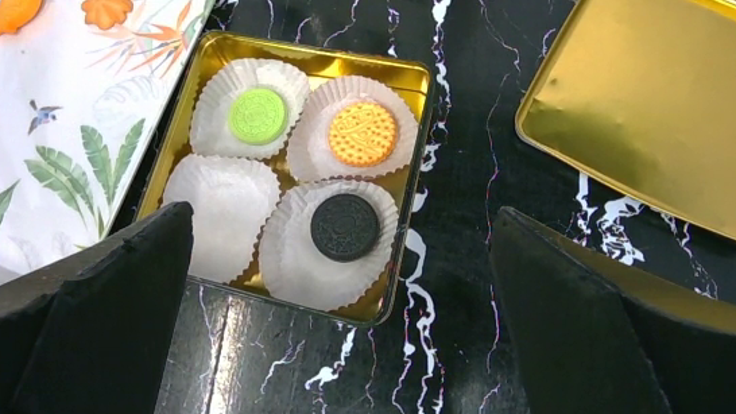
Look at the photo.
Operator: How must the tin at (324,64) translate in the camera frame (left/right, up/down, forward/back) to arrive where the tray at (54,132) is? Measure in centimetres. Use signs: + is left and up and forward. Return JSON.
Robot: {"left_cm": 21.9, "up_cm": -4.8, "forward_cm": 4.1}
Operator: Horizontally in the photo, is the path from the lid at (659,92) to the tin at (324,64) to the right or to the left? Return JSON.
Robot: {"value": "left"}
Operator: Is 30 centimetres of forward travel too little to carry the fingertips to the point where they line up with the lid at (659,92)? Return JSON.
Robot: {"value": false}
